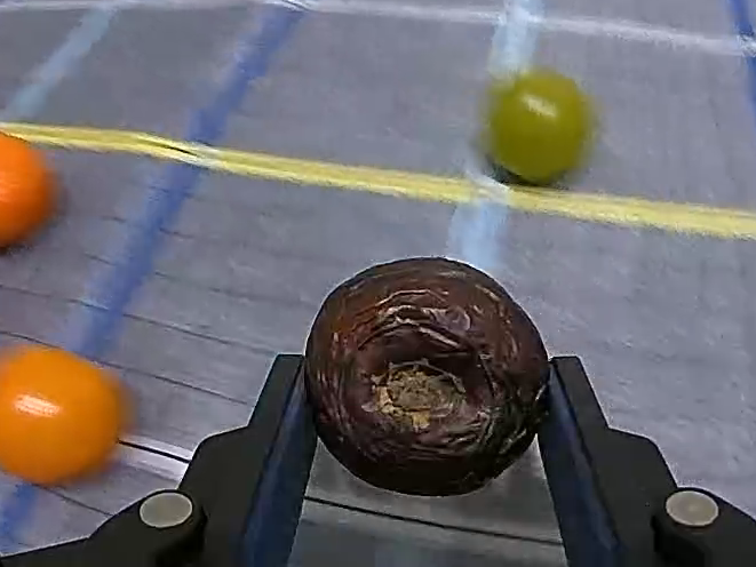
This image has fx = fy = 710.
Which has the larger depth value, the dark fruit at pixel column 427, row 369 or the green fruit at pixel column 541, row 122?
green fruit
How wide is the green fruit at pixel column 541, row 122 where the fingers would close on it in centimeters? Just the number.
3.4
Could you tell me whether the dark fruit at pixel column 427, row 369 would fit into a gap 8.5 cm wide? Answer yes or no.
Yes.
